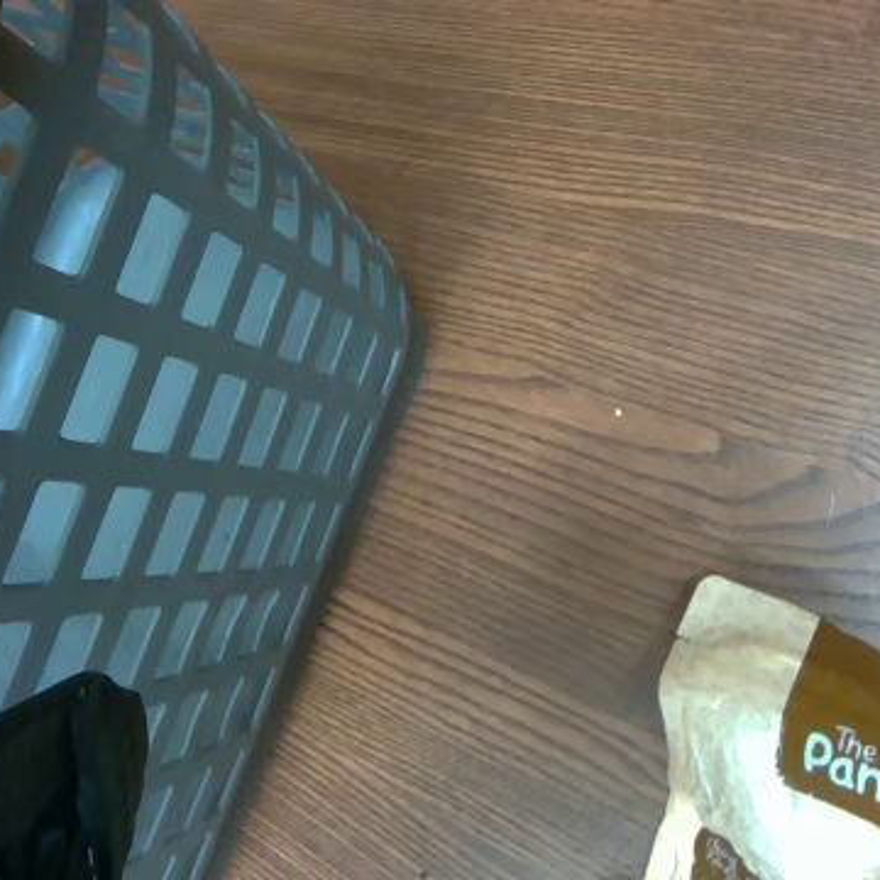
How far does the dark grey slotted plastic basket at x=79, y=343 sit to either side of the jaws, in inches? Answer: Left: 4 in.
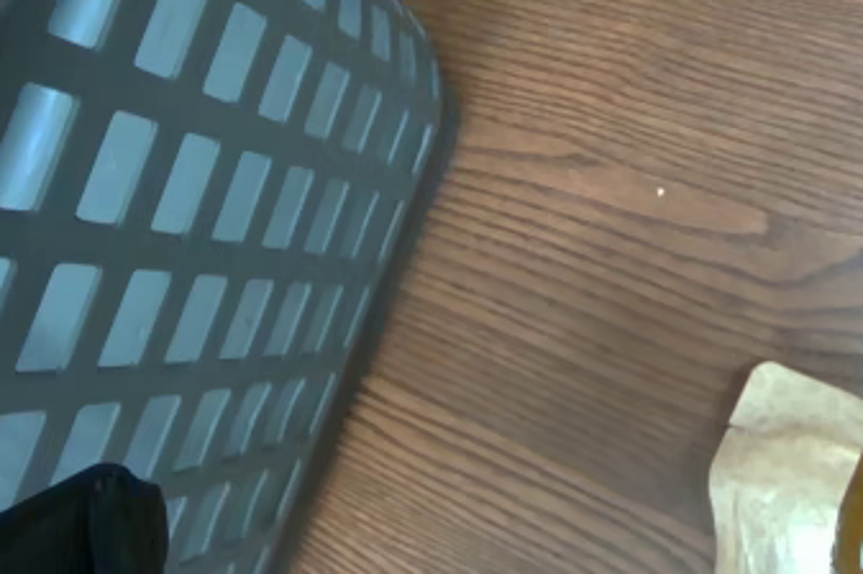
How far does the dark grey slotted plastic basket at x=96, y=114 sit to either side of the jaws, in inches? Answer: Left: 4 in.
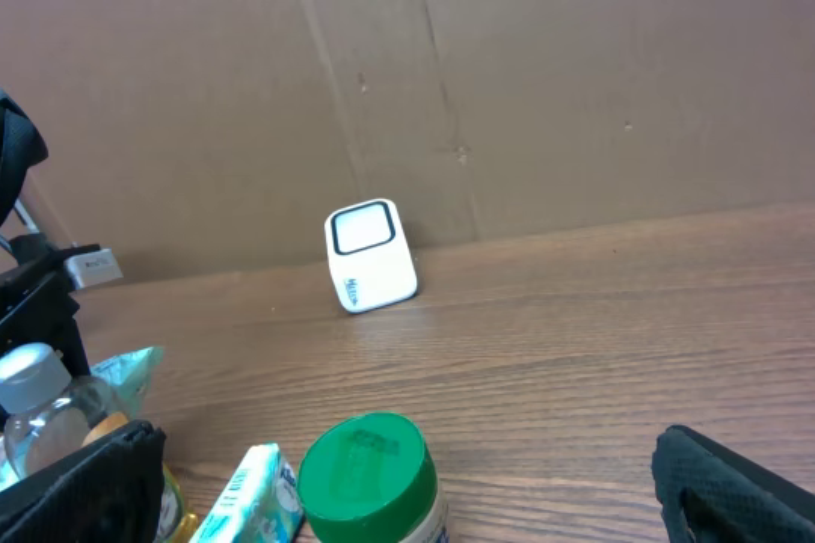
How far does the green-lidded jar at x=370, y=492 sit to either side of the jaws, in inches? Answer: Left: 1 in.
